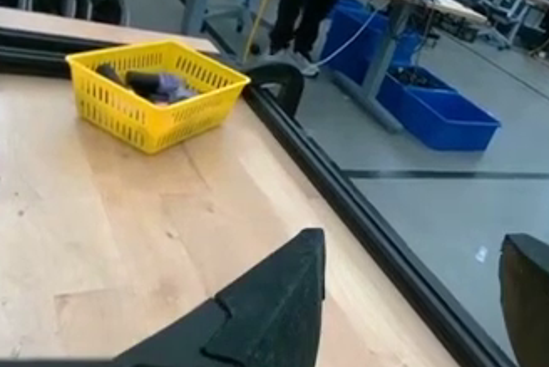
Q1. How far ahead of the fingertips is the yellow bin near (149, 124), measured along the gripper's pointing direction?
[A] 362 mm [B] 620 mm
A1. A

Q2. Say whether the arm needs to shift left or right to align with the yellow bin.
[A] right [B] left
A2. B

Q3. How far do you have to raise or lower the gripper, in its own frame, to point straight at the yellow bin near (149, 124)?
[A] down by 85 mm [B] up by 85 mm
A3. A

